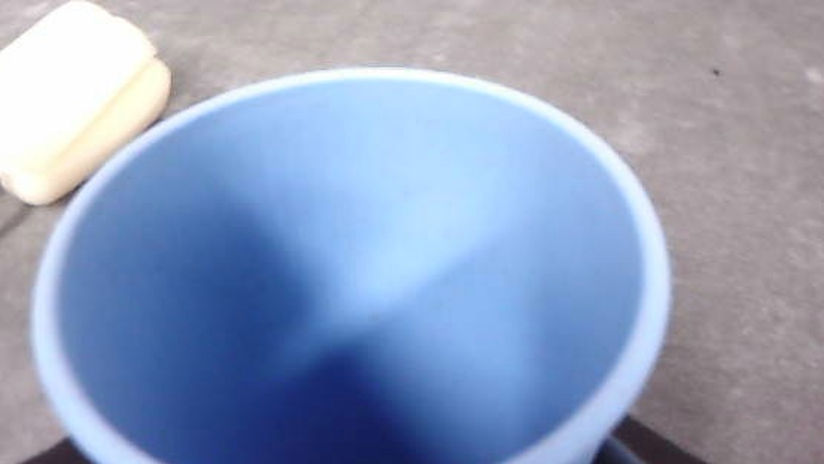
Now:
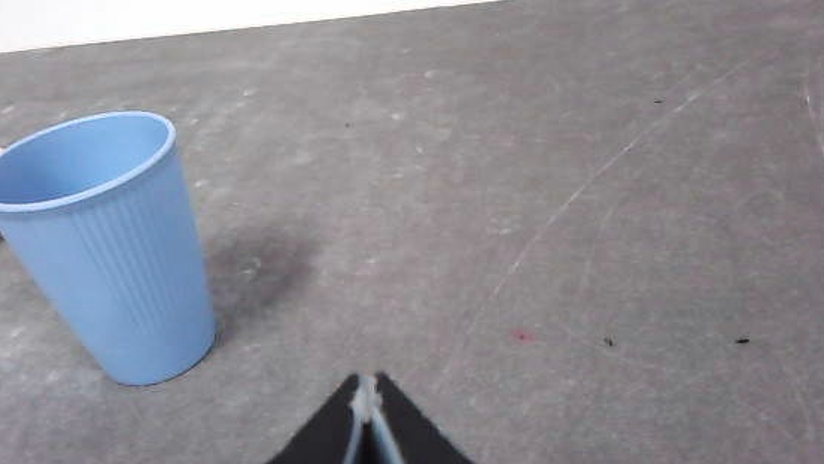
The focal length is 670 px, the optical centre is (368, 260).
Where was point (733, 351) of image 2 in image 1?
out of view
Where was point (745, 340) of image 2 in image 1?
out of view
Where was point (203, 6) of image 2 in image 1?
out of view
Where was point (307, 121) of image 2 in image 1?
[635, 41]
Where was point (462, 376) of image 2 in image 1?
out of view
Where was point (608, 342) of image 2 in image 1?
out of view
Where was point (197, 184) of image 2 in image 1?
hidden
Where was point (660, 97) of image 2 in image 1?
out of view
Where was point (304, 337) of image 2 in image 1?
out of view
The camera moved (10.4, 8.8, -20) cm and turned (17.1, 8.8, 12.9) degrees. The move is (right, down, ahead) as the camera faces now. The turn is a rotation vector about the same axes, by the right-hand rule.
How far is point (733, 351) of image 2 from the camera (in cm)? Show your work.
Same point in image 1: out of view, so can't triangulate
Estimated depth ≈ 27.3 cm
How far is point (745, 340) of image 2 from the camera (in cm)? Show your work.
Same point in image 1: out of view, so can't triangulate
Estimated depth ≈ 27.6 cm
